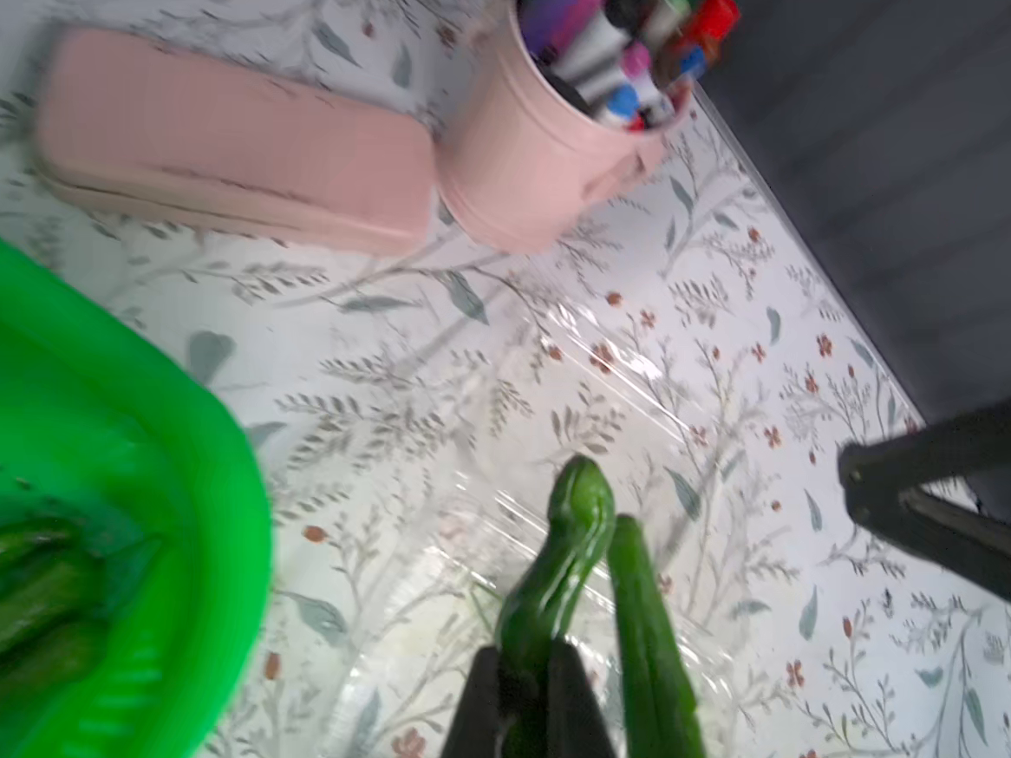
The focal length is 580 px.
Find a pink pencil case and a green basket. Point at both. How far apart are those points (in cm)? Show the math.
Pink pencil case: pixel (172, 136), depth ≈ 25.1 cm
Green basket: pixel (57, 421), depth ≈ 21.3 cm
Gap across the image ≈ 11.2 cm
Depth gap = 25.1 - 21.3 = 3.8 cm
Straight-line distance = √(gap across the image² + depth gap²) = √(11.2² + 3.8²) = 11.8 cm
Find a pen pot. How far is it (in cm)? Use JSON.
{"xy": [531, 161], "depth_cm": 27.0}
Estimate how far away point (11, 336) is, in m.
0.17
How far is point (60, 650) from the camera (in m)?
0.20
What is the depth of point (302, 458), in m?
0.27
